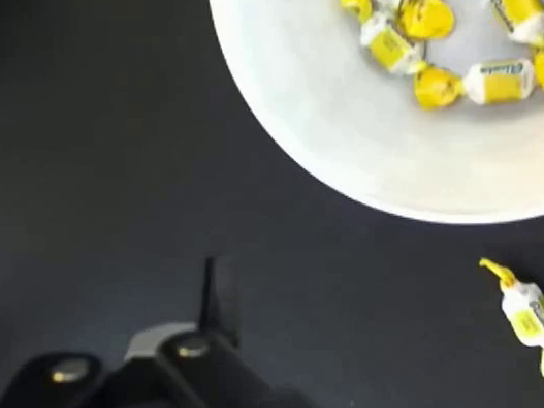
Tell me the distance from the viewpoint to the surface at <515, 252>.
30.5 cm
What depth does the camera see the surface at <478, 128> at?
27.8 cm
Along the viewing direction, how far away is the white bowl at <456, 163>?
26.2 cm
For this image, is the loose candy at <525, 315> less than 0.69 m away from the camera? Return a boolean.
true
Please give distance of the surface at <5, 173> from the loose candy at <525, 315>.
27.7 cm
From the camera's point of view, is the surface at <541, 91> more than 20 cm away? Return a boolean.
true
